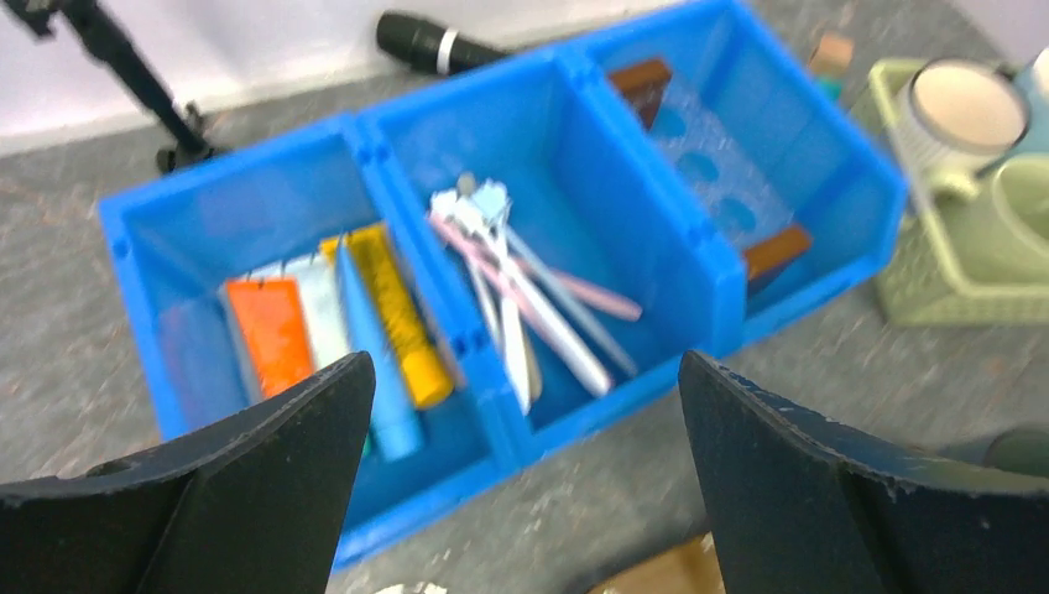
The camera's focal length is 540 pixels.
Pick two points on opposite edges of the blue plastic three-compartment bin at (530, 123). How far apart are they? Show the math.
Physical span ~ 24.4 cm
Edges: (449, 80), (580, 438)
Apparent span = sqrt((580 - 449)**2 + (438 - 80)**2) = 381 px
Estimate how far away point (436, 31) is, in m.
0.471
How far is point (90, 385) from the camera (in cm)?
36.6
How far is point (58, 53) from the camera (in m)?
0.412
